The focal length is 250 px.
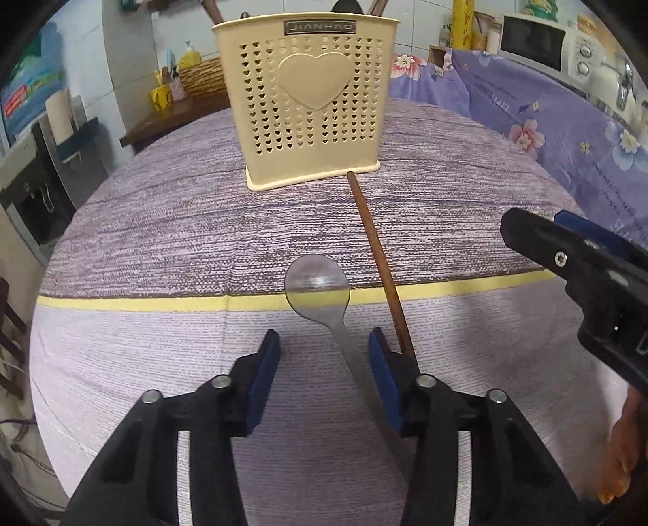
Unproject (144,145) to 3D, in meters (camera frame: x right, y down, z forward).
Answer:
(-0.614, -0.431, 0.599)

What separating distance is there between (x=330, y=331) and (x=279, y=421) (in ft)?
0.18

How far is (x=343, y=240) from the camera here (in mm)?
175

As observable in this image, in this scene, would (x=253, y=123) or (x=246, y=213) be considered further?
(x=246, y=213)

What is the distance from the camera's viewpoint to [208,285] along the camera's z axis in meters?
0.15

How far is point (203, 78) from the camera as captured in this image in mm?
507

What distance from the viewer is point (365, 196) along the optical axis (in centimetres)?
20.7

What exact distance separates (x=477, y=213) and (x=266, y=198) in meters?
0.19

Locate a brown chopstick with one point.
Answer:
(381, 259)

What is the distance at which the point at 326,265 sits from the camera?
16.1cm

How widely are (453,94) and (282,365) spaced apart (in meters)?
0.93

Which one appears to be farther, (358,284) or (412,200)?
(412,200)

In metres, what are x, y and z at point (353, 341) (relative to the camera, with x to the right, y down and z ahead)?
(0.016, 0.037, 0.129)

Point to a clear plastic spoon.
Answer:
(318, 287)

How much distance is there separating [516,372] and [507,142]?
0.44 m

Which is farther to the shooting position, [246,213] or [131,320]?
[246,213]

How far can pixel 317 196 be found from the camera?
0.680ft

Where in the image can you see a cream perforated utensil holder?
(308, 106)

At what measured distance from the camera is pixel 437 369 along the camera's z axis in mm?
116

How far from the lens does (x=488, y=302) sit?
13.9 cm
